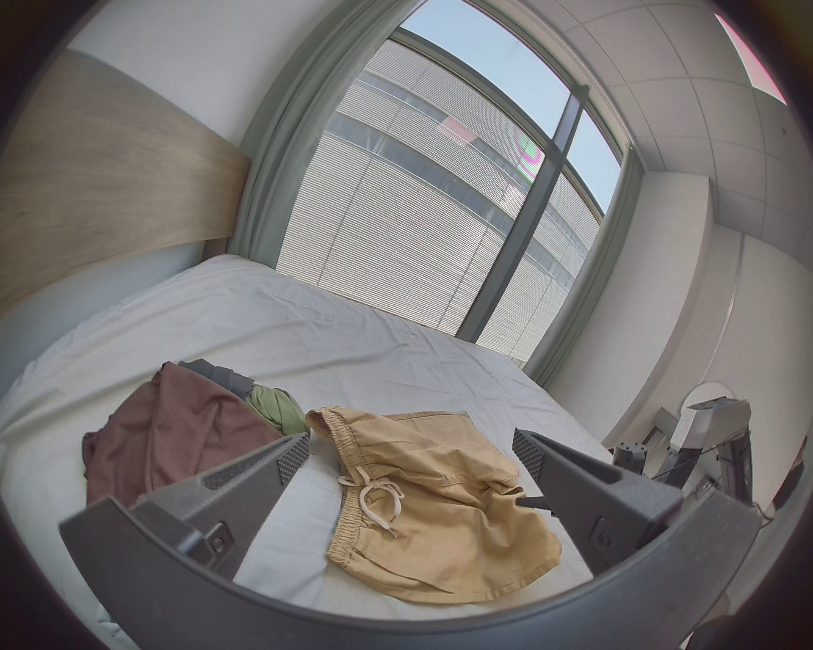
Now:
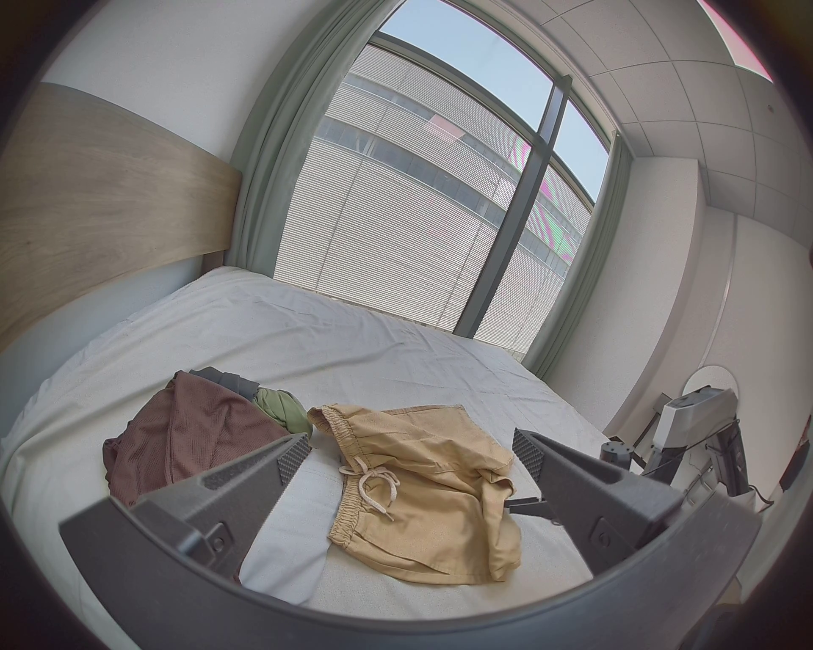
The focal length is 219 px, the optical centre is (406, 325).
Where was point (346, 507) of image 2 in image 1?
[346, 522]
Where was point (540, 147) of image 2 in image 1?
[554, 155]
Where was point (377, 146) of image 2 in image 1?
[387, 145]
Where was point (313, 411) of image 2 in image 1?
[311, 414]
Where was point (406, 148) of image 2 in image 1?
[419, 145]
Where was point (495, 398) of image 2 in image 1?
[498, 406]
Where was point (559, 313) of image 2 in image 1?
[563, 322]
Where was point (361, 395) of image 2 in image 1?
[363, 398]
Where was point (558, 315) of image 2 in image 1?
[562, 323]
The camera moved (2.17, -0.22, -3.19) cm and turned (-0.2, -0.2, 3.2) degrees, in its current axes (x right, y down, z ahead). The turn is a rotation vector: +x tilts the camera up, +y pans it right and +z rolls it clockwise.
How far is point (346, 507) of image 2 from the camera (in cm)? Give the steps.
Match in image 1: (346, 522)
Lens distortion: too large to triangulate
Estimated depth ≈ 24.6 cm
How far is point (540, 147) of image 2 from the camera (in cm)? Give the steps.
Match in image 1: (554, 155)
Lens distortion: too large to triangulate
Estimated depth ≈ 119.6 cm
